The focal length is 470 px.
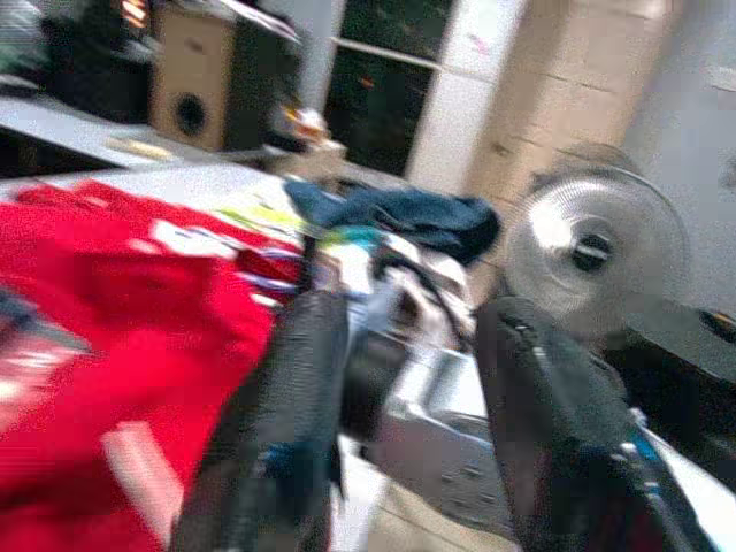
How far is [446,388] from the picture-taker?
18.8 centimetres

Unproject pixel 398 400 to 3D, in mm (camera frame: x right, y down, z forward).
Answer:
(10, 49, 185)

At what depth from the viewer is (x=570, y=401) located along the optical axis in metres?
0.064

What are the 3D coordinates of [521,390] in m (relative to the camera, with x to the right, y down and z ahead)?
(0.023, 0.018, 0.072)

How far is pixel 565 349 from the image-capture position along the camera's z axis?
73 millimetres

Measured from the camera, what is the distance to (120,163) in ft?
2.963

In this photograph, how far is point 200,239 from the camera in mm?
576

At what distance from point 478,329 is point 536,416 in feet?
0.084

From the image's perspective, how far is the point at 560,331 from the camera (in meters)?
0.078

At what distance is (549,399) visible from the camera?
65 mm

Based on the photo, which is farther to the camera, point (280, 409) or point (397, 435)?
point (397, 435)

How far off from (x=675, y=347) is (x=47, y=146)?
127.5cm

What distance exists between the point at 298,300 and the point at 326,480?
0.121 ft

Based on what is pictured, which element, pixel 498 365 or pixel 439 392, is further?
pixel 439 392

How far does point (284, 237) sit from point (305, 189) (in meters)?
0.141

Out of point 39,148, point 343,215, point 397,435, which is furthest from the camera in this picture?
point 39,148

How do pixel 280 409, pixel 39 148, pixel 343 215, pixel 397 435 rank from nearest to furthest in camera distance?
1. pixel 280 409
2. pixel 397 435
3. pixel 343 215
4. pixel 39 148

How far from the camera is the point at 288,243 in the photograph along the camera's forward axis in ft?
2.040

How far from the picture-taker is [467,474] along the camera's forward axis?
7.11 inches

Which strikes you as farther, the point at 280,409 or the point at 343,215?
the point at 343,215

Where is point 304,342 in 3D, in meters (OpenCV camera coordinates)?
(-0.011, 0.010, 0.074)

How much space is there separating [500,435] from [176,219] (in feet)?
2.017
